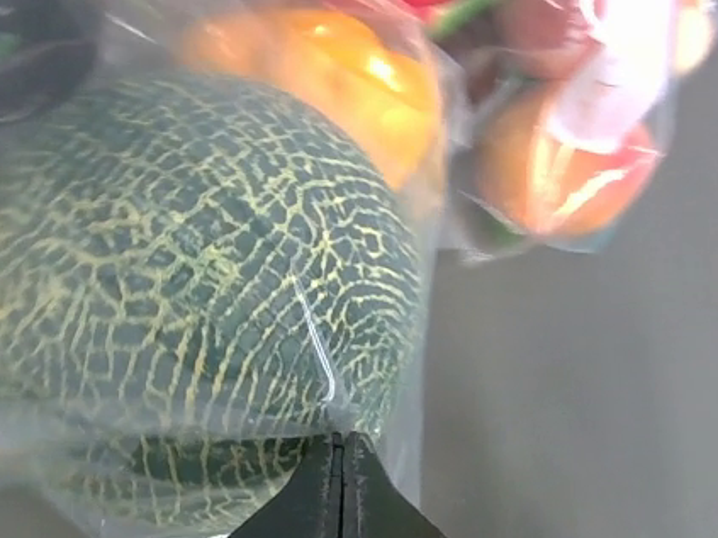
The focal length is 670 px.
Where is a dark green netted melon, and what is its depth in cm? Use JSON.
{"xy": [184, 223], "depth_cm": 13.5}
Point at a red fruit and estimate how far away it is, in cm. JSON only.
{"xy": [550, 19], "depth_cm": 24.0}
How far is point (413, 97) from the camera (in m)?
0.219
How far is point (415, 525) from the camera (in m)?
0.093
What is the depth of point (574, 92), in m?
0.263
